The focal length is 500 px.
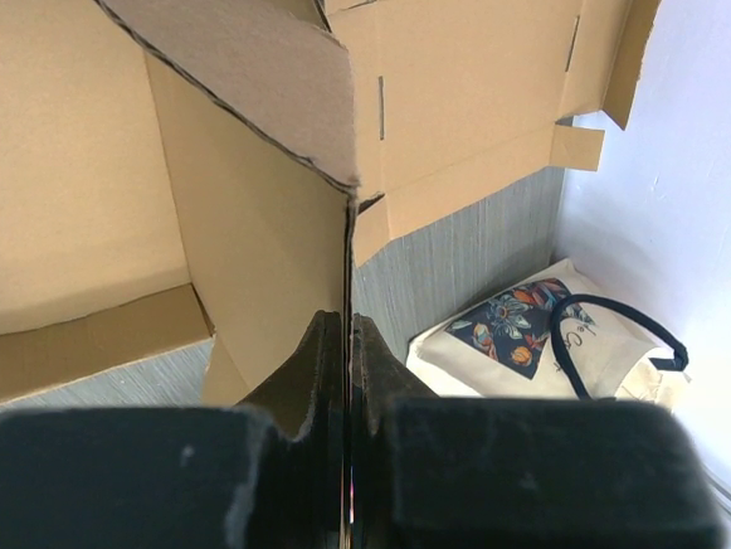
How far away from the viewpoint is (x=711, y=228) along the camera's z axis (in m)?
0.570

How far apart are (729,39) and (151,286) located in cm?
56.6

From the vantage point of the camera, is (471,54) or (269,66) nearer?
(269,66)

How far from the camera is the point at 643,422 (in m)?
0.034

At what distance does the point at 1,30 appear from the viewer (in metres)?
0.265

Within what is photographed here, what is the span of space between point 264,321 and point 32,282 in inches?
8.61

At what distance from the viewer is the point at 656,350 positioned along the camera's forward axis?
0.596m

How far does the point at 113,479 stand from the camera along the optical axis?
0.101 ft

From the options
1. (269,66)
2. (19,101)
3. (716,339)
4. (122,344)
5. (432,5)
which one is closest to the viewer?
(269,66)

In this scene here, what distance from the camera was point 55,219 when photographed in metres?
0.331

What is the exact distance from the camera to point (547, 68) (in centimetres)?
53.7

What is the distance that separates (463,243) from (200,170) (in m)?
0.422

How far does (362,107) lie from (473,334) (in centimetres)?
37.6

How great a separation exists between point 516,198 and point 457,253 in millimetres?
106

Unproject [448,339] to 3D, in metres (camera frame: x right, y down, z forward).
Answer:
(0.115, 0.090, 0.693)

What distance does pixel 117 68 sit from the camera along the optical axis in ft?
0.988

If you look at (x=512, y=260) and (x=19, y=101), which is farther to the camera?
(x=512, y=260)

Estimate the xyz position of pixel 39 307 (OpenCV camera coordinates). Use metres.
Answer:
(-0.245, 0.025, 0.362)

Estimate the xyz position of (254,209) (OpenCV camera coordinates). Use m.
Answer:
(-0.047, -0.028, 0.210)

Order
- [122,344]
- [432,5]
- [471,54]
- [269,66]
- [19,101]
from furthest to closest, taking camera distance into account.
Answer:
[471,54] → [432,5] → [122,344] → [19,101] → [269,66]

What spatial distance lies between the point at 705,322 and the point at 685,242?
0.382 feet

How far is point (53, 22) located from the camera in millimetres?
275

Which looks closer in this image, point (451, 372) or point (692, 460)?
point (692, 460)
